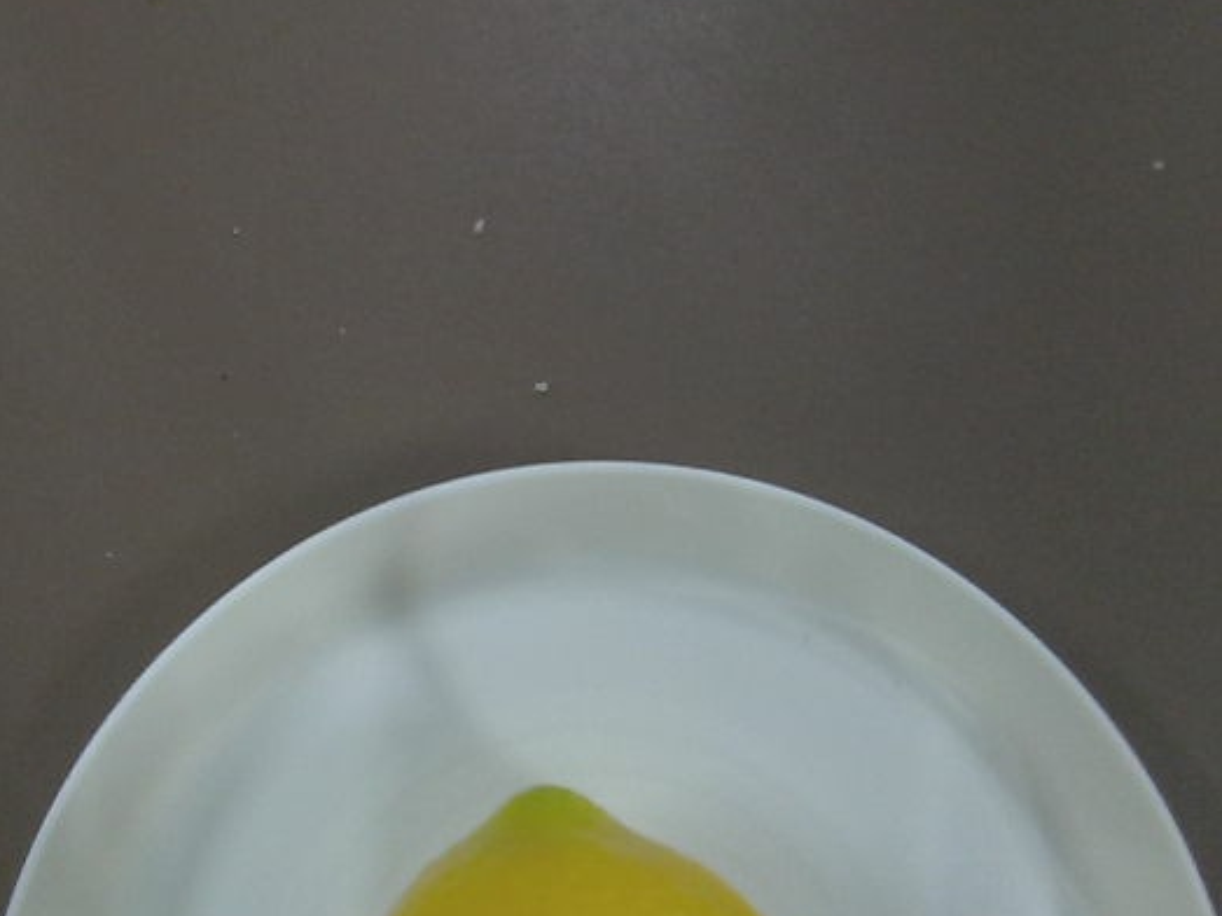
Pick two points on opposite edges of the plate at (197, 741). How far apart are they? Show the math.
Physical size ≈ 17.2 cm
Opposite edges: (68, 776), (1146, 776)
Apparent size = 1146 − 68 = 1078 px
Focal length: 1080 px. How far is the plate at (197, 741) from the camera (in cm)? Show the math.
Depth = focal length × physical size / apparent size = 1080 × 17.2 / 1078 = 17.2 cm
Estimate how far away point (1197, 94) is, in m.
0.211
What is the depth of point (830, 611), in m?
0.183
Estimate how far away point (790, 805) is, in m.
0.181
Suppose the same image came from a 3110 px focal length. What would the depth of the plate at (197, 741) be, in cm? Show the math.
Depth = focal length × physical size / apparent size = 3110 × 17.2 / 1078 = 49.6 cm
